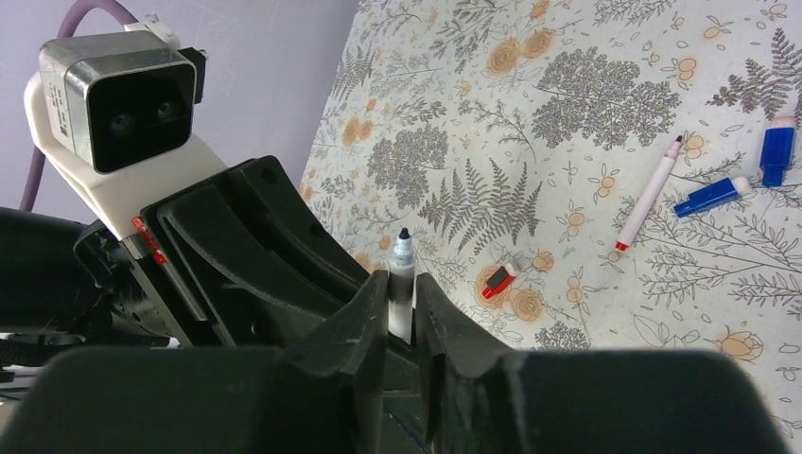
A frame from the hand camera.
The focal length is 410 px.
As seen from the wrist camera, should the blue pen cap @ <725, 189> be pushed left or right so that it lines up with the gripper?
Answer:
Left.
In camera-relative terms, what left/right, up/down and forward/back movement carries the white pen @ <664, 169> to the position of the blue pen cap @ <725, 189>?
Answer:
Right 0.7 inches, then down 0.7 inches, then back 1.3 inches.
